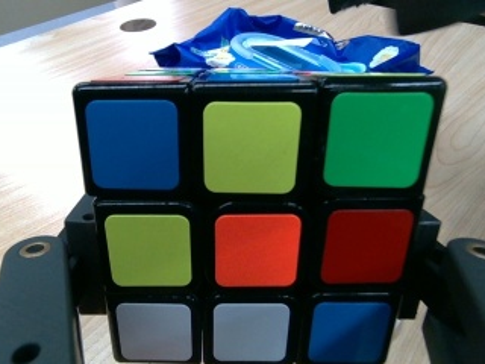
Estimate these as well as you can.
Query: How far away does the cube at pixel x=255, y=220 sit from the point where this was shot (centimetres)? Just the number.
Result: 6.7
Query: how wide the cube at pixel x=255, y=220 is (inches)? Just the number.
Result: 0.7
